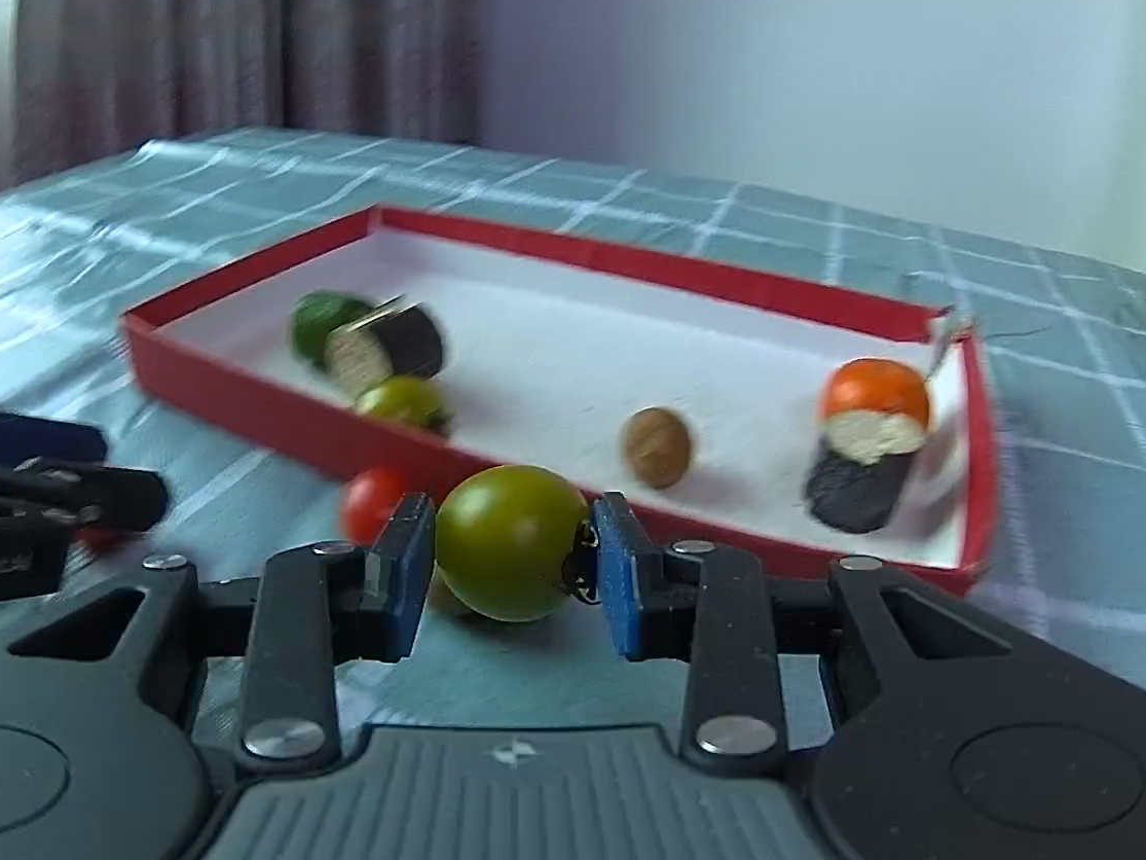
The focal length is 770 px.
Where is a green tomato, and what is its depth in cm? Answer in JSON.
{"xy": [511, 540], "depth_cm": 13.3}
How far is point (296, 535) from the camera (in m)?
0.227
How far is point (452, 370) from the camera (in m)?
0.323
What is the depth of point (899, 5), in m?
0.928
